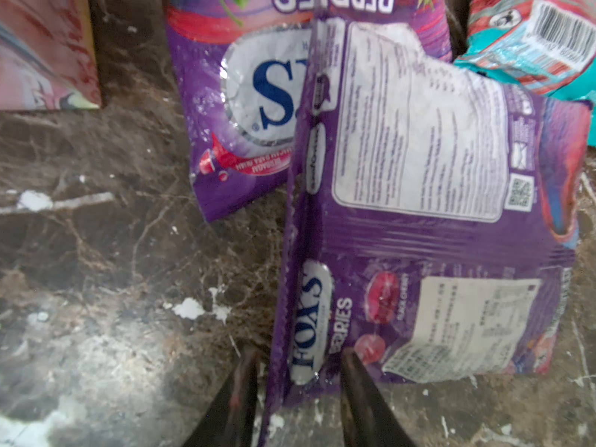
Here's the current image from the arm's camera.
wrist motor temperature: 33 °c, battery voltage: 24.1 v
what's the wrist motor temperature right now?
the wrist motor is at 33 °c.
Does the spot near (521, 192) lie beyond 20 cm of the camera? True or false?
False
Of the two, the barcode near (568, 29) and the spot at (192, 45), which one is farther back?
I think the barcode near (568, 29).
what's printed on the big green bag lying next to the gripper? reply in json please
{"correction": "the big bag next to the gripper is purple, not green", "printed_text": "fox's berries"}
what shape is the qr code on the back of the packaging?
it's square.
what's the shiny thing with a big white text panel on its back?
a candy bag
